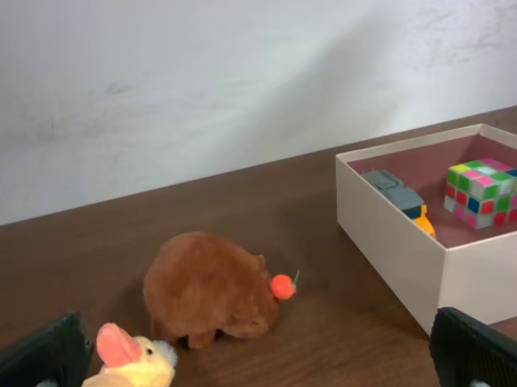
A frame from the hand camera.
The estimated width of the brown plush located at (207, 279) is 4 in.
